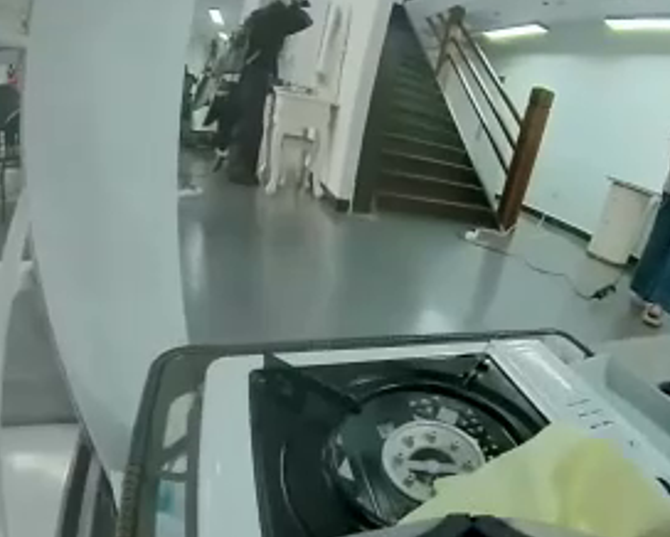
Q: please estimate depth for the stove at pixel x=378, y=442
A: Its depth is about 0.2 m.
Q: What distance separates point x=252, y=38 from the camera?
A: Depth: 2.9 m.
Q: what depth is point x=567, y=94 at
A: It's roughly 3.5 m from the lens.
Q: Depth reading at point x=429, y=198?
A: Its depth is about 3.1 m.
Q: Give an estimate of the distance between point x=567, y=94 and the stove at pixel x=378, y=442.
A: My estimate is 4.6 m.
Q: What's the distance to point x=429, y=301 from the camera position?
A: 1.8 m from the camera.
